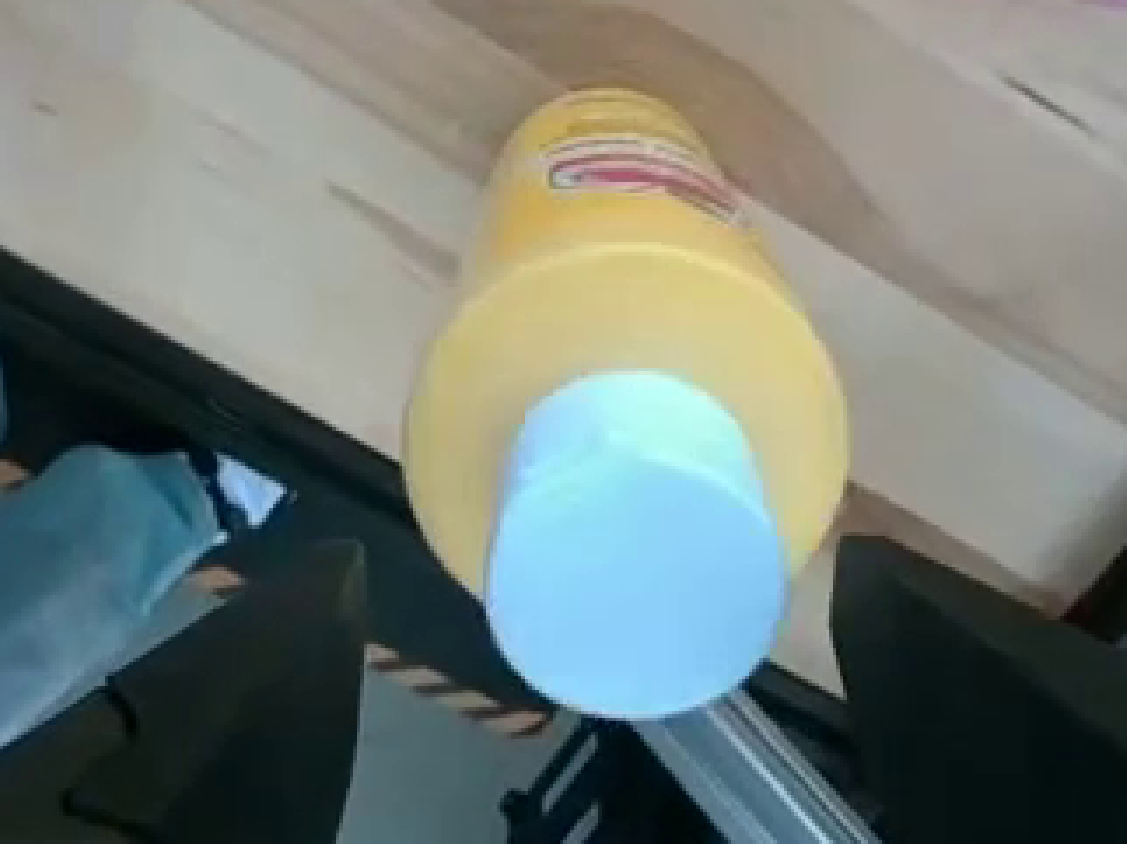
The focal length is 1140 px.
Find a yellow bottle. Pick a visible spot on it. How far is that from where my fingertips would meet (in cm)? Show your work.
Where the fingertips would meet: at (629, 601), depth ~ 10.9 cm
Yellow bottle: at (631, 443), depth ~ 9.8 cm
Forward = object depth - fingertip depth = 9.8 - 10.9 = -1.1 cm
Right of the fingertips ~ -0.1 cm
Down from the fingertips ~ -1.5 cm
Straight-line distance = sqrt(forward**2 + right**2 + down**2) = sqrt((-1.1)**2 + (-0.1)**2 + (-1.5)**2) = 1.9 cm
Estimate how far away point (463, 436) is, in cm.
12.2
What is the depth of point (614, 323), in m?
0.116
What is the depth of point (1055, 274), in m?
0.252
